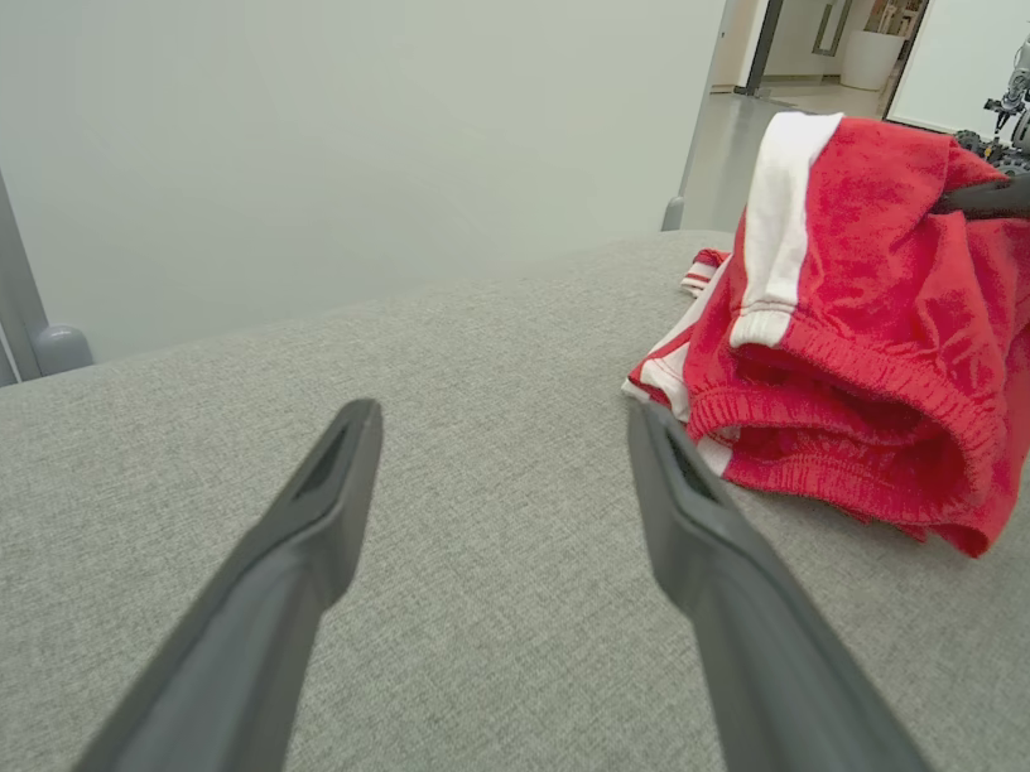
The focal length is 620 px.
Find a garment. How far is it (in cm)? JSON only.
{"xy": [853, 368], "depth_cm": 21.4}
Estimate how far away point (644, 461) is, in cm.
9.6
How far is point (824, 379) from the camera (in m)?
0.225
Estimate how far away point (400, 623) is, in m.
0.183
